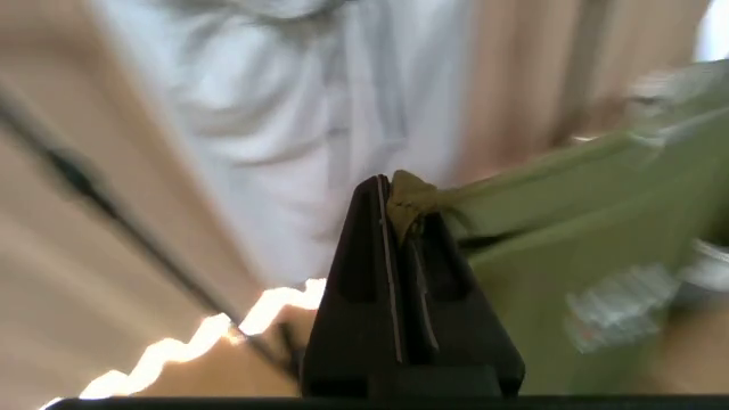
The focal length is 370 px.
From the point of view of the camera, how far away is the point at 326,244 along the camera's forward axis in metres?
0.62

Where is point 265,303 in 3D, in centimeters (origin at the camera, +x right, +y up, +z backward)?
(-27.8, -28.4, -109.8)

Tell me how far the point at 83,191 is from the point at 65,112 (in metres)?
0.27

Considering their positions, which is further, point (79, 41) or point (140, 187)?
point (140, 187)

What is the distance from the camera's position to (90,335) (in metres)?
0.94

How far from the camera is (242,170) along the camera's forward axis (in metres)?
0.53

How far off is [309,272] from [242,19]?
0.51 meters

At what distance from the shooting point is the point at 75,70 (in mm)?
549

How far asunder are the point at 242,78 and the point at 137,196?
463 millimetres

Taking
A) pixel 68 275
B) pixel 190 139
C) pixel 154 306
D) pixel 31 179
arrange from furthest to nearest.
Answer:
pixel 154 306
pixel 68 275
pixel 31 179
pixel 190 139

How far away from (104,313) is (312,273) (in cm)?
57.6

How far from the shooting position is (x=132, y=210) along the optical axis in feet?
2.31

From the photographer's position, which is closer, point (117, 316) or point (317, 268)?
point (317, 268)

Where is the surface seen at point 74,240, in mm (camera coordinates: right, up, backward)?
(-572, -67, -739)

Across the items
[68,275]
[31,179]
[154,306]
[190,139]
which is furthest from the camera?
[154,306]

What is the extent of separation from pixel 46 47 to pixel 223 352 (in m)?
0.92

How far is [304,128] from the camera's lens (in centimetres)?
41.7

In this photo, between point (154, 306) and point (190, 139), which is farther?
point (154, 306)

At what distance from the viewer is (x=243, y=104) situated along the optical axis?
396mm

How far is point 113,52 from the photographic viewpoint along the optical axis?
22.17 inches

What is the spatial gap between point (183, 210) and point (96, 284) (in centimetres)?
28.8

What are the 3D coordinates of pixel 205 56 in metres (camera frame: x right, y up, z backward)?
(-0.154, 0.151, -0.369)

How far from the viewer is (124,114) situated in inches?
24.47
